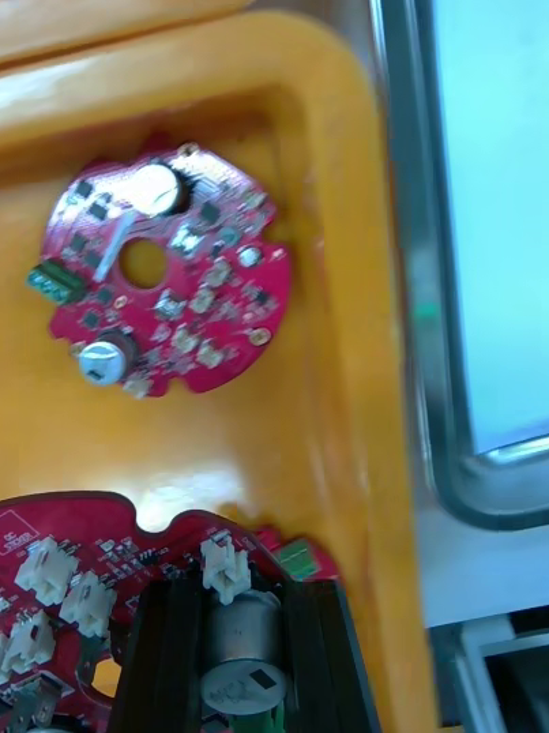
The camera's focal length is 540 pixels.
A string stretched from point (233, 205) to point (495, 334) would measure 0.12m.
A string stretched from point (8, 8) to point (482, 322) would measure 0.19m.
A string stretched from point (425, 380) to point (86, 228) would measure 0.14m.
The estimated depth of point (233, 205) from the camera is 0.18m.
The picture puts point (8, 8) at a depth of 0.11m.
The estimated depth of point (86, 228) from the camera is 0.19m.
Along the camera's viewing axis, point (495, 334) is 0.22m out.
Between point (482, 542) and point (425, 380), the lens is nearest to point (425, 380).
